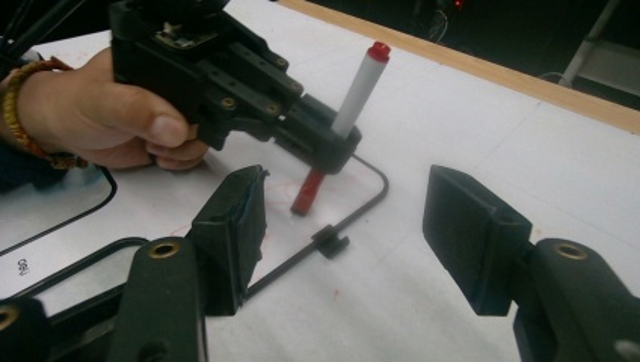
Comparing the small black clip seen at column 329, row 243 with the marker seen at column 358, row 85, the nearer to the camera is the marker.
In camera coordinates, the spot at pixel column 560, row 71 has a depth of 141.2 cm.
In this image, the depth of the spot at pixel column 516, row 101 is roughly 34.4 cm.
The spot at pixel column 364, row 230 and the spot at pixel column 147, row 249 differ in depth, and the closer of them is the spot at pixel column 147, row 249.
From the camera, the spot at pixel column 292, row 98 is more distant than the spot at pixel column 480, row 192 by 10.0 cm.
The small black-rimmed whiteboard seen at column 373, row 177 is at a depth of 25.2 cm.
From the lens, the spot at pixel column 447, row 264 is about 9.3 cm away.
